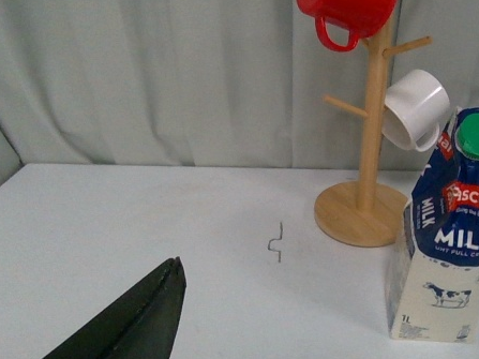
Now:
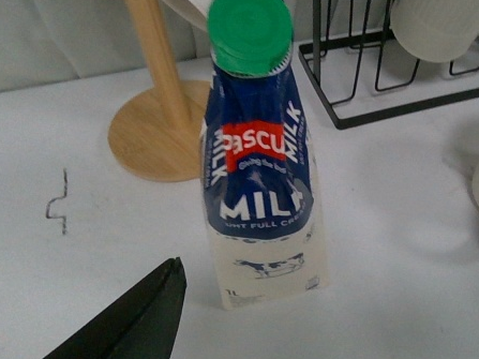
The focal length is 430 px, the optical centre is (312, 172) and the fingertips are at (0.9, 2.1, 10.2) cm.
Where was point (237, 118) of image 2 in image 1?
[463, 181]
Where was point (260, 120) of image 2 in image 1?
[475, 185]
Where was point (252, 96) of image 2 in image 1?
[474, 170]
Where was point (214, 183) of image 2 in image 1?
[425, 227]
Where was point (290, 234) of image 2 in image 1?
[472, 266]
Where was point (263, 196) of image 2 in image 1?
[463, 233]
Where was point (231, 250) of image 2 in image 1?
[428, 272]
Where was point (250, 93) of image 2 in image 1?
[473, 168]
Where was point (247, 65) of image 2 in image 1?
out of view
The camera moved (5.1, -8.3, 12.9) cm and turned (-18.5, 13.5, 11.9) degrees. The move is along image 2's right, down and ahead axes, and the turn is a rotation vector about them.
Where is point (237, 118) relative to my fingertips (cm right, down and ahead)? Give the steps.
In image 1: (463, 181)
Lens distortion: small
Corrected for the turn = (463, 181) rotated by (18.5, -13.5, -11.9) degrees = (345, 20)
Disparity in x = 345 - 237 = 108 px
Pixels from centre = 345 - 312 = 33 px
Depth = (focal length · move right - pixels from centre · move ahead) / disparity = (430 · 5.1 - 33 · 12.9) / 108 = (2193 - 425.7) / 108 = 1767.3 / 108 = 16.4 cm
Right of the camera = (x - centre x) · depth / focal length = (237 - 312) · 16.4 / 430 = -2.9 cm
Down from the camera = (y - centre y) · depth / focal length = (118 - 172) · 16.4 / 430 = -2.1 cm
Offset = (right, down, depth) - fingertips = (-2.9, -2.1, 16.4) - (0.9, 2.1, 10.2) = (-3.8, -4.2, 6.2) cm
Between the fingers? no
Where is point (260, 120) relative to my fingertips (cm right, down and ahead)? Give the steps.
In image 1: (475, 185)
Lens distortion: small
Corrected for the turn = (475, 185) rotated by (18.5, -13.5, -11.9) degrees = (357, 22)
Disparity in y = 22 - 120 = -98 px
Pixels from centre = 22 - 172 = -150 px
Depth = (focal length · move down - pixels from centre · move ahead) / disparity = (430 · (-8.3) - (-150) · 12.9) / (-98) = (-3569 - (-1935)) / (-98) = -1634 / (-98) = 16.7 cm
Right of the camera = (x - centre x) · depth / focal length = (260 - 312) · 16.7 / 430 = -2.0 cm
Down from the camera = (y - centre y) · depth / focal length = (120 - 172) · 16.7 / 430 = -2.0 cm
Offset = (right, down, depth) - fingertips = (-2.0, -2.0, 16.7) - (0.9, 2.1, 10.2) = (-2.9, -4.1, 6.5) cm
Between the fingers? no
